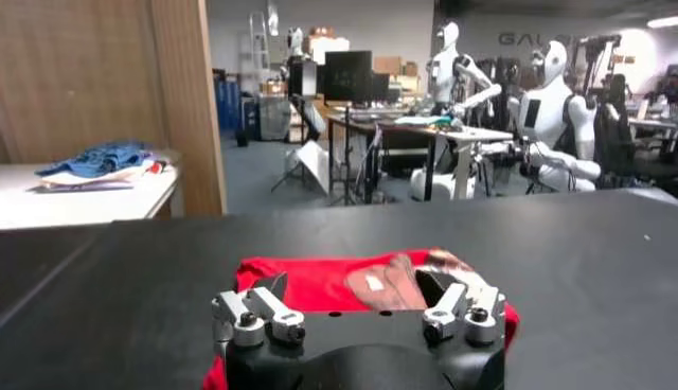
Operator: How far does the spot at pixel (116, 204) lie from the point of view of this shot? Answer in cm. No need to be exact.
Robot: Depth: 76 cm.
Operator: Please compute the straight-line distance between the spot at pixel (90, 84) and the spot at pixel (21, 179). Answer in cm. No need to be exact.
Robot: Estimated: 46 cm.
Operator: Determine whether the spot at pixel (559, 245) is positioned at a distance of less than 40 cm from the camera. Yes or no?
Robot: No.
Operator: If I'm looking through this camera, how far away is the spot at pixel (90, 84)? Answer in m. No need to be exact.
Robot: Looks like 1.20 m.
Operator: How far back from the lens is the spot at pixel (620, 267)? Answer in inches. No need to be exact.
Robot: Somewhere near 20 in.
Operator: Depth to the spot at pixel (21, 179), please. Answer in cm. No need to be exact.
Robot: It's 91 cm away.
